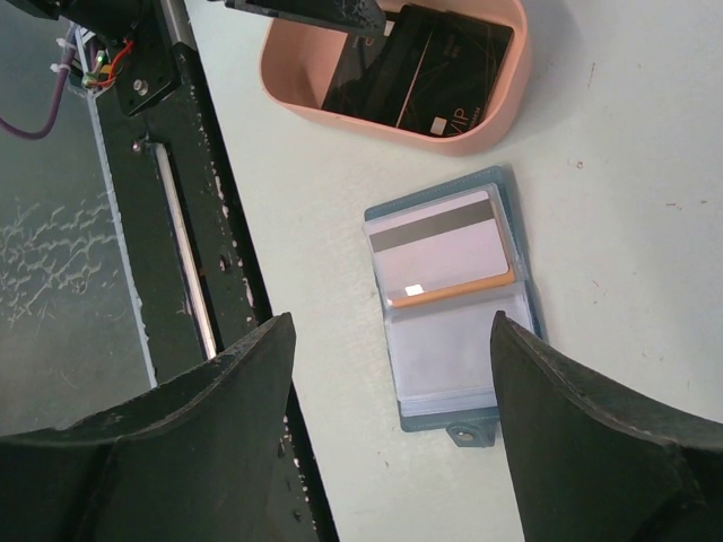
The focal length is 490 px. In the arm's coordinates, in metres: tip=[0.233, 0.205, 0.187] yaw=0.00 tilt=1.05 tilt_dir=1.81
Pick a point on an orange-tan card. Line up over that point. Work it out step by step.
Orange-tan card: pixel (445, 254)
Where the gripper would land: (501, 326)
Error right in the picture ≈ -0.033 m
Error up in the picture ≈ 0.047 m
Picture right, in the arm's axes = (cos(yaw), sin(yaw)) = (cos(0.00), sin(0.00)) = (1.000, 0.000)
Picture up, in the arm's axes = (-sin(yaw), cos(yaw)) = (0.000, 1.000)
Move = error right · picture right + error up · picture up = -0.033 · (1.000, 0.000) + 0.047 · (0.000, 1.000) = (-0.033, 0.047) m
Target = tip + move = (0.233, 0.205) + (-0.033, 0.047) = (0.200, 0.252) m
Length of the move = √((-0.033)² + 0.047²) = 0.057 m
Lined up to begin with (within 0.02 m)? 0.057 ≥ 0.02, so no
